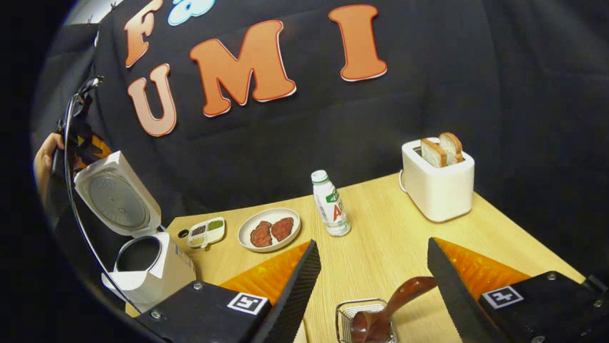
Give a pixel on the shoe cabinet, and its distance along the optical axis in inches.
The camera can't see the shoe cabinet from here.

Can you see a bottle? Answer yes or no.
Yes

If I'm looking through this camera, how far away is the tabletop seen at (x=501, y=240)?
Roughly 12.6 inches.

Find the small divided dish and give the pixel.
(x=207, y=231)

